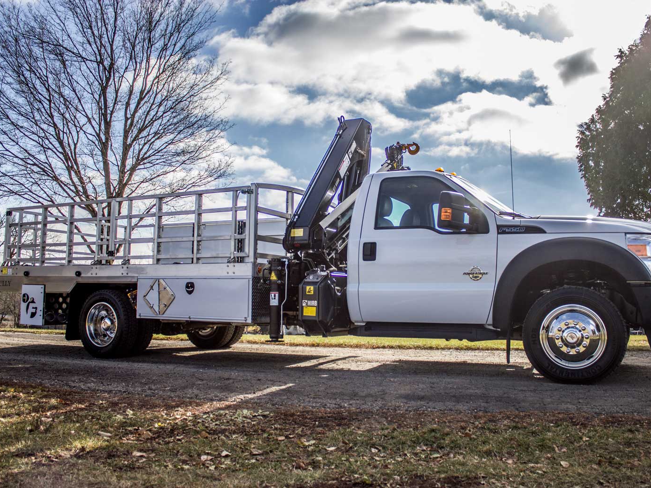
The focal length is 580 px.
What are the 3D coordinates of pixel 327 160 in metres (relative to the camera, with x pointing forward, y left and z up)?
(8.09, -0.03, 1.17)

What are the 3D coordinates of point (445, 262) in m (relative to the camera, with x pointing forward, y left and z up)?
(6.27, -1.30, -0.21)

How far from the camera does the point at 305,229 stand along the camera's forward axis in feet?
24.8

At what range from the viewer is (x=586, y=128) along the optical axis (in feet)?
52.6

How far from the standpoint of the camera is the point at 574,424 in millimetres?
4040

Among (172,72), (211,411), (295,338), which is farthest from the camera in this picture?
(172,72)

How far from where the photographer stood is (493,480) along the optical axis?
306cm

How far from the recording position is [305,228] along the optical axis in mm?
7562

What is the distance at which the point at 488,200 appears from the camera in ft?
21.8

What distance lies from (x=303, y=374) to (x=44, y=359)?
4.13m

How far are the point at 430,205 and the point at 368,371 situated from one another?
2.12 metres

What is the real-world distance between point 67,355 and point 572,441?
7.72 meters

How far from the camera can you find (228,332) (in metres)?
9.95

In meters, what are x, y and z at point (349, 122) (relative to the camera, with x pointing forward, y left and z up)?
(8.38, -0.34, 1.76)

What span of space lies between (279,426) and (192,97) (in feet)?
49.4

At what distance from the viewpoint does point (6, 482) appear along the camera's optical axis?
3142mm

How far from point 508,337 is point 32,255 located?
8.00 metres

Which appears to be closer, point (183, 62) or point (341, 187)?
point (341, 187)

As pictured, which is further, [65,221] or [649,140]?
[649,140]

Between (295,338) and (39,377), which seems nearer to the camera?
(39,377)

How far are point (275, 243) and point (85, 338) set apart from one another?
3244mm

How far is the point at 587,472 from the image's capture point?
10.4ft

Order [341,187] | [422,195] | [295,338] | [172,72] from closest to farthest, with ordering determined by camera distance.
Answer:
[422,195]
[341,187]
[295,338]
[172,72]
